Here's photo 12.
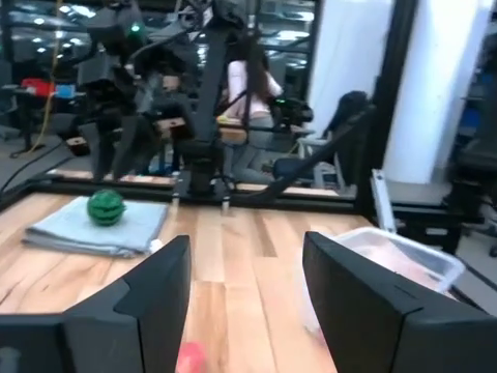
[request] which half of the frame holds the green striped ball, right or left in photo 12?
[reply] left
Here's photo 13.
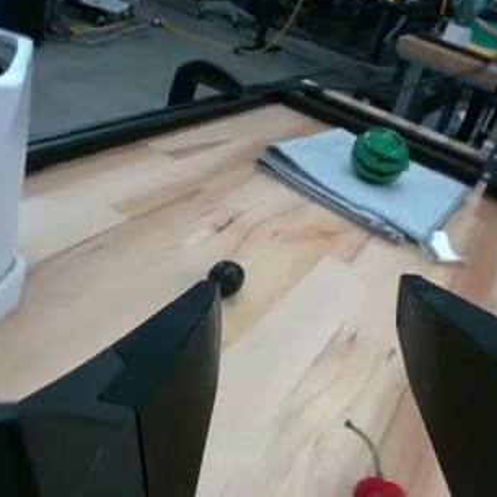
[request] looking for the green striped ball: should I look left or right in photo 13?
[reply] right
